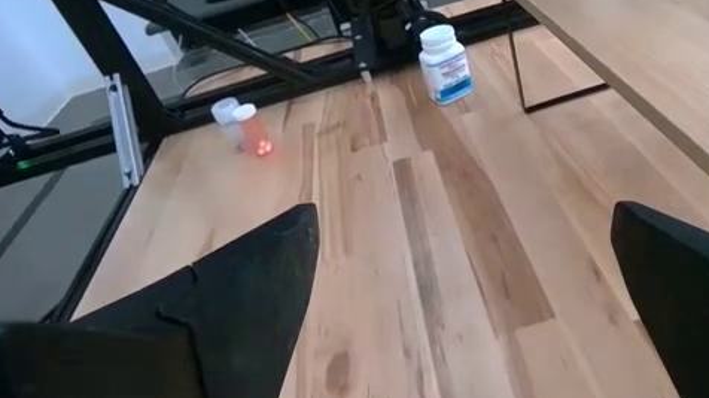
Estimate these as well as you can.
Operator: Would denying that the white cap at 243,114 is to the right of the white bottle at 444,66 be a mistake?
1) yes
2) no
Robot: 2)
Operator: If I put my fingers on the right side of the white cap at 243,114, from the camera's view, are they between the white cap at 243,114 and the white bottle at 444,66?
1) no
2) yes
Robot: 2)
